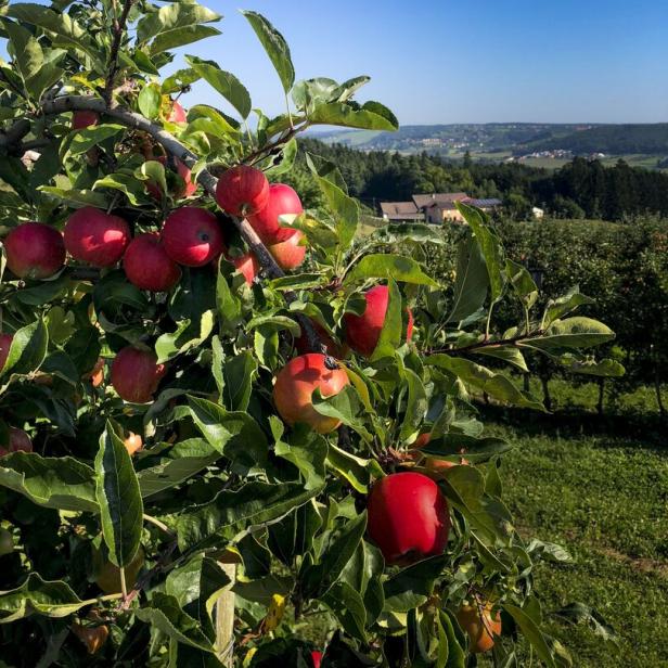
Out of the green leaf @ column 239, row 512 and the tree branch @ column 202, row 178, closest to the camera is the green leaf.
When the red apple @ column 408, row 517 and the spot at pixel column 162, row 41 are compared by camera distance, the farther is the spot at pixel column 162, row 41.
The spot at pixel column 307, row 522 appears at a camera distance of 81 cm.
From where the picture was taken, the spot at pixel column 161, row 504 is about 87 cm away.
Looking through the camera, the spot at pixel column 369, row 319 is about 90 cm away.
Taking depth into account, the green leaf @ column 239, row 512 and the tree branch @ column 202, row 178 are 33 cm apart.
The red apple @ column 408, row 517 lies at a distance from the spot at pixel column 307, row 522 of about 9 cm.
